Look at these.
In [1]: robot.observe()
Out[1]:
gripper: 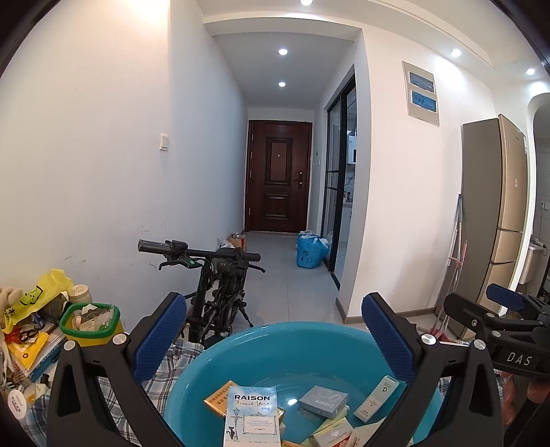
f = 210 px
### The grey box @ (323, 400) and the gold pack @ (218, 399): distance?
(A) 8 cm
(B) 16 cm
B

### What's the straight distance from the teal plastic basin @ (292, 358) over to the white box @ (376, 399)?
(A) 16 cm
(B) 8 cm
A

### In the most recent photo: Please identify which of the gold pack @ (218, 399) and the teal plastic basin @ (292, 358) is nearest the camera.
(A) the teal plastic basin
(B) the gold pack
B

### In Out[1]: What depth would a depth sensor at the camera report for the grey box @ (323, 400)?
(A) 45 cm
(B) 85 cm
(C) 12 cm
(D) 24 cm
D

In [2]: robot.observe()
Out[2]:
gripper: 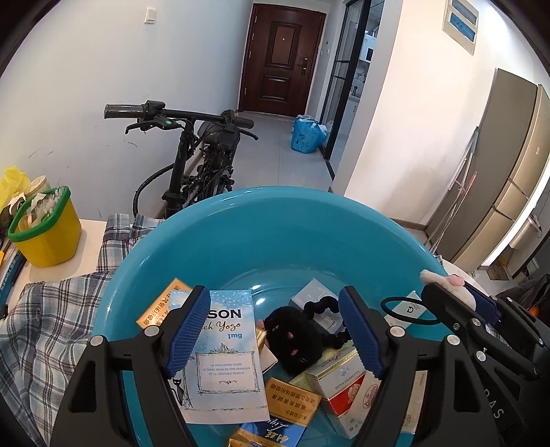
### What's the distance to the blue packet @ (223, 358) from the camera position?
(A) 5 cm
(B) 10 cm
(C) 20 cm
B

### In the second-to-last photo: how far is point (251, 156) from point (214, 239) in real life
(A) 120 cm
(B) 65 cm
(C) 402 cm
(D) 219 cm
D

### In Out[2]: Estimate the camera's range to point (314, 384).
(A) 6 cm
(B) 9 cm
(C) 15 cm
C

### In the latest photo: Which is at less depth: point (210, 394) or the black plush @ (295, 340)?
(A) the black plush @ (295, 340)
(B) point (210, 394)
B

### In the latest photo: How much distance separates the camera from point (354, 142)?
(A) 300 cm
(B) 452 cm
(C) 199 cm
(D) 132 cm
D

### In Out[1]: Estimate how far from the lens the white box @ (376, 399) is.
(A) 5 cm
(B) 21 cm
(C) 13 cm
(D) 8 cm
B

